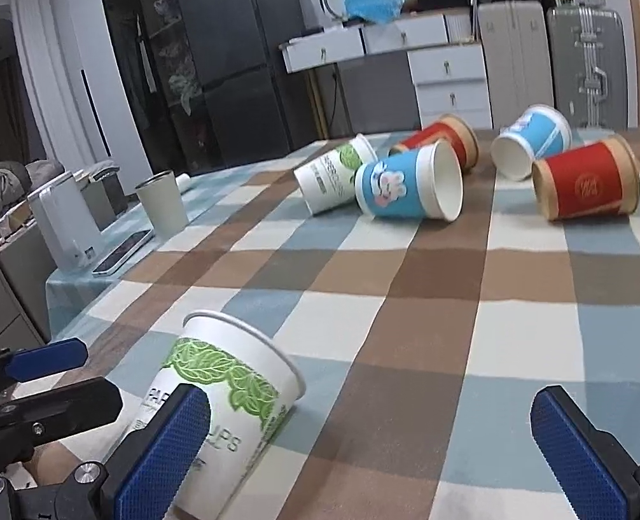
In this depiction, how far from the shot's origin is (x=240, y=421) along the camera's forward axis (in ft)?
0.517

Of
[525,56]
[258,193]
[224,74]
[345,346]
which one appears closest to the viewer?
[345,346]

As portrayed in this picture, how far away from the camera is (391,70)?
2.055 metres

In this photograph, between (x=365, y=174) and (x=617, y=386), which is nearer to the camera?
(x=617, y=386)

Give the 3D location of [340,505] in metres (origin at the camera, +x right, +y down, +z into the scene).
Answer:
(0.006, 0.107, 0.147)

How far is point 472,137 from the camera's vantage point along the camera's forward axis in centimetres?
40.1

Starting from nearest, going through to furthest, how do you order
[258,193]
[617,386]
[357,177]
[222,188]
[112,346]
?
[617,386]
[112,346]
[357,177]
[258,193]
[222,188]

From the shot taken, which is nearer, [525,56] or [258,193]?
[258,193]

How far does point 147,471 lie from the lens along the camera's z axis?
0.075m

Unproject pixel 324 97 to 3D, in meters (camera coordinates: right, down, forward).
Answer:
(0.009, -1.024, 2.320)

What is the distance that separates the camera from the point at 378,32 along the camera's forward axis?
1601mm

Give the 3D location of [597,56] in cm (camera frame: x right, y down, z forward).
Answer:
(114.1, -90.9, 119.0)

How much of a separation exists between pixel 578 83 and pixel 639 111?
729mm

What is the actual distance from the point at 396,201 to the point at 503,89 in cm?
155.7

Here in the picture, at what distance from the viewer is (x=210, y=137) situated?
2.417 meters

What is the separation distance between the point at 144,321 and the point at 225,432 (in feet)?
0.732

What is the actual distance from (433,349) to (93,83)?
335.0 cm

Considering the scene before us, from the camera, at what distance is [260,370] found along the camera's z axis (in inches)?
6.59

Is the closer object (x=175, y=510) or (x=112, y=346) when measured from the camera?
(x=175, y=510)

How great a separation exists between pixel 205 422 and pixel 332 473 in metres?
0.083

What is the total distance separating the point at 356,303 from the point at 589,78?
5.572ft

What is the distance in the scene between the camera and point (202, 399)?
11.0 cm

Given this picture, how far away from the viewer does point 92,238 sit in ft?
2.840
